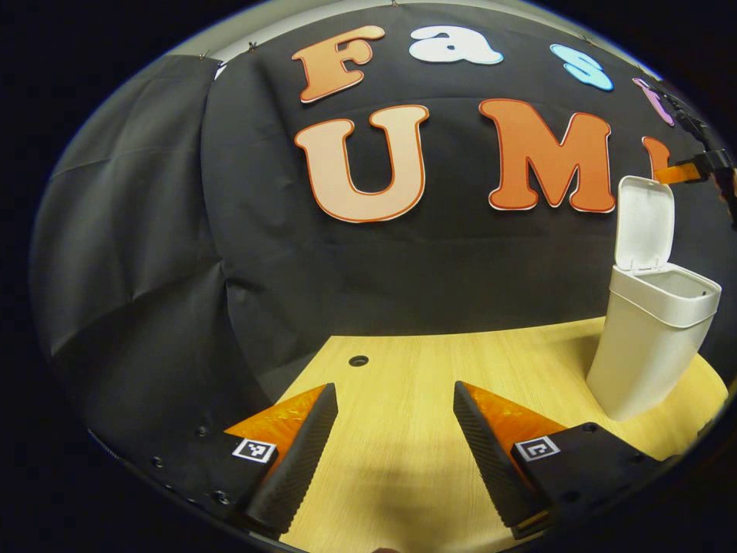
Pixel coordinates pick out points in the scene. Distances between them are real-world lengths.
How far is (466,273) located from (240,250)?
0.570 m

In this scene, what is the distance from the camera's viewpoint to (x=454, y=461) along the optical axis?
25.9cm

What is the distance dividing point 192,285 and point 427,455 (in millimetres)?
630

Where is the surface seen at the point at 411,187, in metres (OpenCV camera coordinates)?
(0.089, -0.221, 0.497)

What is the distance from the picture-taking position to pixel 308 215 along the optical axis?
0.601m

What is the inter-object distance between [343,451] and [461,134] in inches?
29.50

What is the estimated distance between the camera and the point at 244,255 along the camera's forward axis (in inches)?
22.73

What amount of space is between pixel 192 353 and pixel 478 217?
0.766 meters

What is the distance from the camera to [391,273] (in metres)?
0.606

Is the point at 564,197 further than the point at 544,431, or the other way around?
the point at 564,197

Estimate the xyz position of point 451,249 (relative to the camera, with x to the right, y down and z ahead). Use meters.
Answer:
(0.193, -0.073, 0.546)

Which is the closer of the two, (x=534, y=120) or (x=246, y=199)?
(x=534, y=120)

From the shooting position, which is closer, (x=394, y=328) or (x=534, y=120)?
(x=534, y=120)

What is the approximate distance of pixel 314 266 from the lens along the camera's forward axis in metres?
0.649

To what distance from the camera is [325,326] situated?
71.1 cm

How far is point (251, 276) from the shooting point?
0.594 metres

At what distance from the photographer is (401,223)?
0.546 meters
